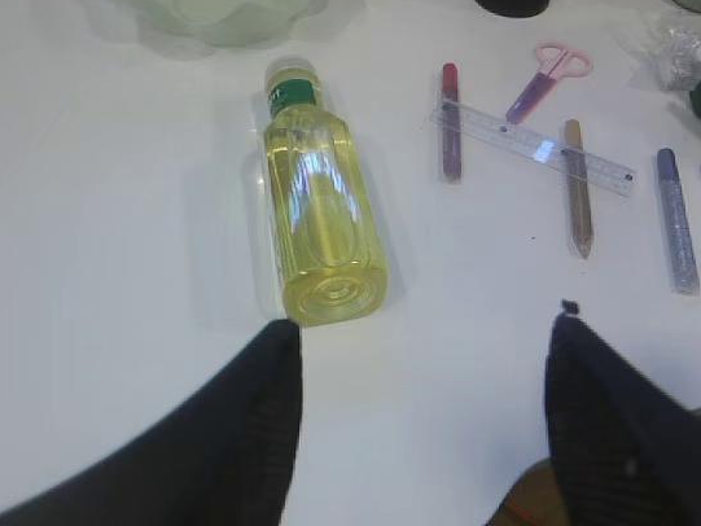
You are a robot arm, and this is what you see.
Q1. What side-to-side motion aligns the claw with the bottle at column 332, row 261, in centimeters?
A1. Left: 4.9cm

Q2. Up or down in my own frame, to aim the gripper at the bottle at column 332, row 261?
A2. Down

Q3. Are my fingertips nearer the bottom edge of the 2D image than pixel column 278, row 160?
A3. Yes

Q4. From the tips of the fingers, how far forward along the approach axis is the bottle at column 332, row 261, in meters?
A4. Around 0.220m

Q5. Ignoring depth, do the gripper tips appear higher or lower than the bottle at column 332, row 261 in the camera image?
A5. Lower

